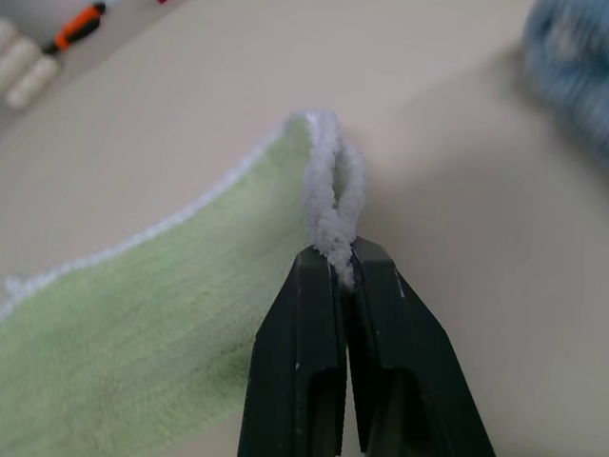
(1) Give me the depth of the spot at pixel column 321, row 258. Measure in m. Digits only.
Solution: 0.079
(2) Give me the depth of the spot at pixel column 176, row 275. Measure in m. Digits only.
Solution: 0.165
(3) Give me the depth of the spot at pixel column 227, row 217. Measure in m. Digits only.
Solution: 0.170
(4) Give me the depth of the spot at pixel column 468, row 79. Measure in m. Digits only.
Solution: 0.158
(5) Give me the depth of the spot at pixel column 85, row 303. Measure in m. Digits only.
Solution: 0.191
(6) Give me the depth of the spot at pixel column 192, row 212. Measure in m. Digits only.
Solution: 0.188
